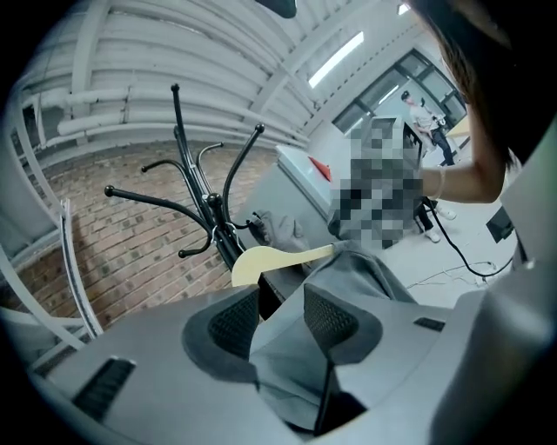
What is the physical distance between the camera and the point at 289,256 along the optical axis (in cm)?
24.1

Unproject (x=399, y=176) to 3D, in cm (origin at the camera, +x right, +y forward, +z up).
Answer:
(16.4, 13.9, 6.1)

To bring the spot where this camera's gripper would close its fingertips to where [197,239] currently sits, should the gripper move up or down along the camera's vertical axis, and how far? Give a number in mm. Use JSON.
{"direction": "down", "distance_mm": 55}

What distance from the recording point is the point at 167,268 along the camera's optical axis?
0.508 meters

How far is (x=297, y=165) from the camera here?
437 millimetres

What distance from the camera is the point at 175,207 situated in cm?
22.7

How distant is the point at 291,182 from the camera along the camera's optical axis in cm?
46.9

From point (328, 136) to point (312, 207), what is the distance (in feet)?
11.046

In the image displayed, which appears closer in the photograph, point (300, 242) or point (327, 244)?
point (300, 242)

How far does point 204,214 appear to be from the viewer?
271 mm

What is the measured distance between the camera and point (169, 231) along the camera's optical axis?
0.597 meters

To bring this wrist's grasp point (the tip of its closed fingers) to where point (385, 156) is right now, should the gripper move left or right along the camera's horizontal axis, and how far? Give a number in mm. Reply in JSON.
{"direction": "right", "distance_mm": 143}

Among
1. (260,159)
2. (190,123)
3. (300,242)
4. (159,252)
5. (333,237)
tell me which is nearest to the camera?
(300,242)

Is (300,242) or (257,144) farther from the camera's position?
(257,144)

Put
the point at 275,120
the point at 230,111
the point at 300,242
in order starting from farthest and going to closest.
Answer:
the point at 275,120, the point at 230,111, the point at 300,242

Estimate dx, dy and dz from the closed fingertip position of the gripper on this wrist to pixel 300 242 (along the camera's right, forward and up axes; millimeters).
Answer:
(48, 236, -3)

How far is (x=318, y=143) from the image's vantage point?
3.030 metres

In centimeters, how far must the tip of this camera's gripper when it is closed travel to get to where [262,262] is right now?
11.7

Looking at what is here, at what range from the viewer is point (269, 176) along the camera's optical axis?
1.671ft

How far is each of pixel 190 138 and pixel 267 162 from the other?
1.066 metres

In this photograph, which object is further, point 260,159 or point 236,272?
point 260,159

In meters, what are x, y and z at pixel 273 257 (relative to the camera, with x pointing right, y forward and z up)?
(-0.011, 0.230, -0.066)

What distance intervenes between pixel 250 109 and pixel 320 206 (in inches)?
77.34

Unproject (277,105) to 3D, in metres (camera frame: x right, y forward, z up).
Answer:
(-0.044, 1.821, 1.977)

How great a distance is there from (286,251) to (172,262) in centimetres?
61.5

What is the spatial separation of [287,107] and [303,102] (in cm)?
40.5

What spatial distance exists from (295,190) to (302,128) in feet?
11.492
